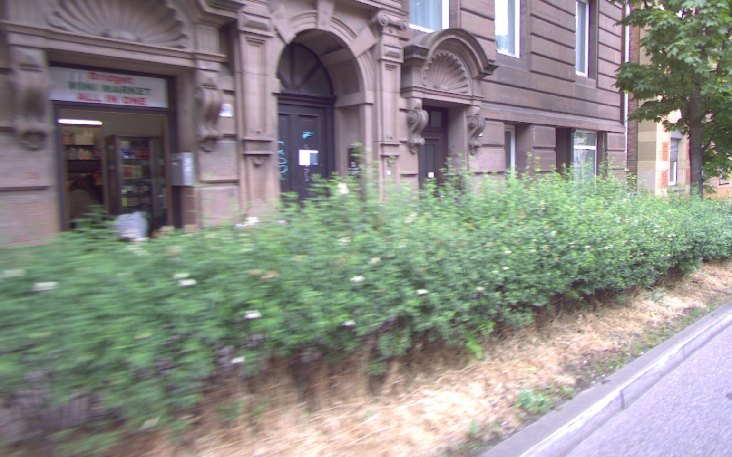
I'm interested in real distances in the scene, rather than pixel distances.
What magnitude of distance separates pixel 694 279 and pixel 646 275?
2.72 m

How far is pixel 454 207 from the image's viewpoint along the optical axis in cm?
375

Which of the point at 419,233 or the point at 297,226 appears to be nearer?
the point at 297,226

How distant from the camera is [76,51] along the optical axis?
14.1 ft

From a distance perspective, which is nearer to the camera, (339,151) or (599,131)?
(339,151)

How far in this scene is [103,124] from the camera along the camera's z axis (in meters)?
6.47

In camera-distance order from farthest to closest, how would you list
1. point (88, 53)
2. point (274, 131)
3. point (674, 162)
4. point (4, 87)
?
point (674, 162) → point (274, 131) → point (88, 53) → point (4, 87)

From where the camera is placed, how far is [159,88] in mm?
5127

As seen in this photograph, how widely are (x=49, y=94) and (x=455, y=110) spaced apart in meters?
5.87

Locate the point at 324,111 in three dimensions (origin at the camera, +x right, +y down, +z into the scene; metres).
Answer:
(-0.61, -1.67, 6.96)

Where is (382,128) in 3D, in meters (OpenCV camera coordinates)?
(0.24, -1.37, 6.61)

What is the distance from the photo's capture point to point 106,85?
480cm

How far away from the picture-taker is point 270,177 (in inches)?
219

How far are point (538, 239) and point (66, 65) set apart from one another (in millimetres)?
4543

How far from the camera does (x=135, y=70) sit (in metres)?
4.96

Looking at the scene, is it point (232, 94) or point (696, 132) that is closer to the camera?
point (232, 94)

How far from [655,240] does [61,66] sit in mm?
6186

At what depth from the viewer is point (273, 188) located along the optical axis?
5.57 m

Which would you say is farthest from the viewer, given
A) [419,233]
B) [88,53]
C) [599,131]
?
[599,131]

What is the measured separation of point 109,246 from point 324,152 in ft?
16.4

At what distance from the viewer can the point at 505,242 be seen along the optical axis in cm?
329

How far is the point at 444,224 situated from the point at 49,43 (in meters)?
3.64

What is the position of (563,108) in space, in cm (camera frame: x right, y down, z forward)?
(450, -264, 1039)
